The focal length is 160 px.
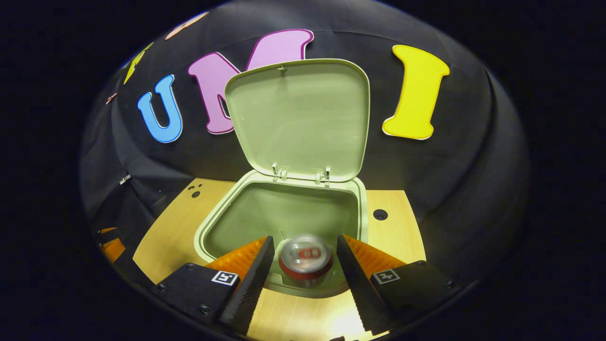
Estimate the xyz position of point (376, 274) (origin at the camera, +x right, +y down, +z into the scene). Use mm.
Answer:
(43, 66, 64)

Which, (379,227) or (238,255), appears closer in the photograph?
(238,255)

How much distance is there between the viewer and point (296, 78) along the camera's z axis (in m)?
0.141

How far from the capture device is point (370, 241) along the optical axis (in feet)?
1.268

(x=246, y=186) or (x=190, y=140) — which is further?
(x=190, y=140)

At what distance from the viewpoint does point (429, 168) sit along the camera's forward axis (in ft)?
1.256

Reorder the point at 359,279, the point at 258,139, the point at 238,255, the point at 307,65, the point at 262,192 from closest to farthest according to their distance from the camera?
1. the point at 359,279
2. the point at 238,255
3. the point at 307,65
4. the point at 258,139
5. the point at 262,192

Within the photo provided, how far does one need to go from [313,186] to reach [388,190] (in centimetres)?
44.8

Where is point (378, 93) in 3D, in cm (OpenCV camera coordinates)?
(16.3, -20.4, 25.5)

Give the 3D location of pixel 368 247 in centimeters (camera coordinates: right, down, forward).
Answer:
(5.7, 7.0, 11.0)

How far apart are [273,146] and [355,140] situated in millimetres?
121

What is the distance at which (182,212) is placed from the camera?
0.508 m

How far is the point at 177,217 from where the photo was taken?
1.584 ft

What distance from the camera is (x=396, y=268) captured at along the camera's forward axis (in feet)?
0.214

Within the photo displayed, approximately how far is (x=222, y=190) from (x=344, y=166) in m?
0.608

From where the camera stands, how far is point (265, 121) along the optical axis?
0.649 feet

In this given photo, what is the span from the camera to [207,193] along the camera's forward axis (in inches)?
24.54

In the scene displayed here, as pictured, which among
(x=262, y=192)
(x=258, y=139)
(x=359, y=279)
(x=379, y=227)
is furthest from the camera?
(x=379, y=227)

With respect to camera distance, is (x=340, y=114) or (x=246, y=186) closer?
(x=340, y=114)

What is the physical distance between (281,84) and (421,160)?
45.7 centimetres

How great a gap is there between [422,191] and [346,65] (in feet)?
1.997

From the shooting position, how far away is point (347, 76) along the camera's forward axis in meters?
0.124

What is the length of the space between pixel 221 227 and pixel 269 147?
0.162 meters
